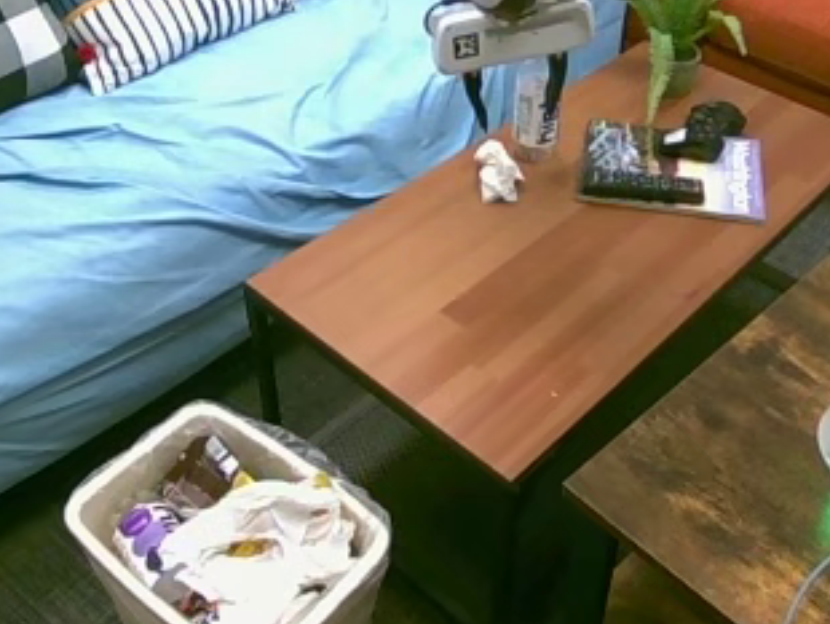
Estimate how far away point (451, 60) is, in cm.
127.3
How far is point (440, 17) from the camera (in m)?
1.253
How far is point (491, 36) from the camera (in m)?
1.272
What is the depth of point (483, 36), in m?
1.269
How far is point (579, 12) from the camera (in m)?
1.278
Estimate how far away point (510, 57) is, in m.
1.292
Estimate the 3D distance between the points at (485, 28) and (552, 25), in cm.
8.3
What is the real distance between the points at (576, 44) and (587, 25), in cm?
2.8
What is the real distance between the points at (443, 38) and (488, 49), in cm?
6.0
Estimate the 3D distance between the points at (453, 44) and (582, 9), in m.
0.160
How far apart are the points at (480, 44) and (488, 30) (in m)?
0.019
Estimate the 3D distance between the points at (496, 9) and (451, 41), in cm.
17.6
